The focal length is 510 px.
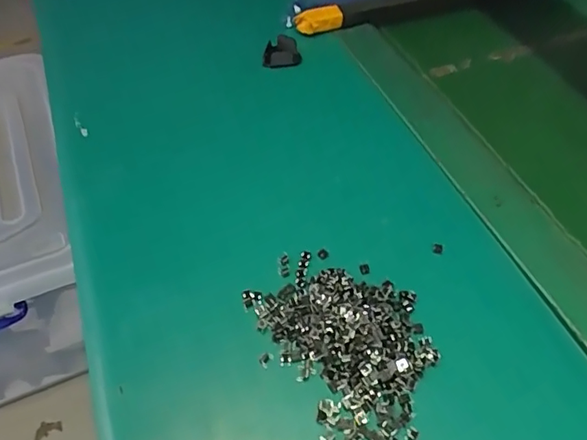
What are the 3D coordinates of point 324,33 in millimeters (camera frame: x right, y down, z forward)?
(35, -208, 567)

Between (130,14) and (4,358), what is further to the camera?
(4,358)

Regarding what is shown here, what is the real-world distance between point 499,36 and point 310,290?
1.554 feet

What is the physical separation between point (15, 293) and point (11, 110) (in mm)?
461

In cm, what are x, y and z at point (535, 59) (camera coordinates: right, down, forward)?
(26.7, -17.7, 56.3)

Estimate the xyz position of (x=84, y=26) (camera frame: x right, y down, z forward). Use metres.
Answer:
(-0.309, -0.285, 0.751)

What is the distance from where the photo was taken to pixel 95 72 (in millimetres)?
892

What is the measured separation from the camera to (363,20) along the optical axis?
57.9 cm

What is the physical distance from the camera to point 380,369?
0.314 m

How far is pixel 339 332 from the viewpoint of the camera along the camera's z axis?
325 millimetres

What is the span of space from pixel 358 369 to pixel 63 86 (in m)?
0.829

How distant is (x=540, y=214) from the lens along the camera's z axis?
0.408 metres

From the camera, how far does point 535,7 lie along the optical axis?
2.066ft

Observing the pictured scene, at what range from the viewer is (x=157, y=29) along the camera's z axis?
0.819m

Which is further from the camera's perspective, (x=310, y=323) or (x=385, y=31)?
(x=385, y=31)

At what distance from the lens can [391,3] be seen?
573 mm

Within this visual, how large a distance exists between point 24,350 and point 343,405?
858mm

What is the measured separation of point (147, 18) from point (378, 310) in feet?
2.101

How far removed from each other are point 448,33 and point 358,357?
0.465m

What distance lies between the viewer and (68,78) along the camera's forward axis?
89.7 centimetres

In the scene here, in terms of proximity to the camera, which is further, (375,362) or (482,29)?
(482,29)

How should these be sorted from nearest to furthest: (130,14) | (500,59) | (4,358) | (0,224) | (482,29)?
(500,59)
(482,29)
(130,14)
(0,224)
(4,358)

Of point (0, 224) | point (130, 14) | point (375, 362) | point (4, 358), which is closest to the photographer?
point (375, 362)
